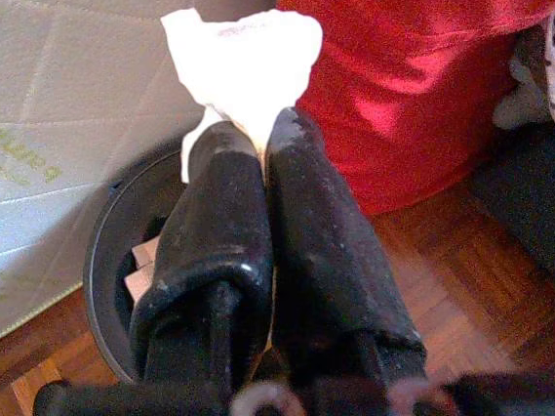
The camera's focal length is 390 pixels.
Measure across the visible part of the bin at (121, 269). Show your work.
True span ≈ 20.9 cm
Edges: (100, 349), (154, 148)
Span in the image = sqrt((154 - 100)^2 + (349 - 148)^2) = 208 px
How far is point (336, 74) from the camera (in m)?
0.276
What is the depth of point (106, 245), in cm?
42.7
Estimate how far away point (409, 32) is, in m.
0.226
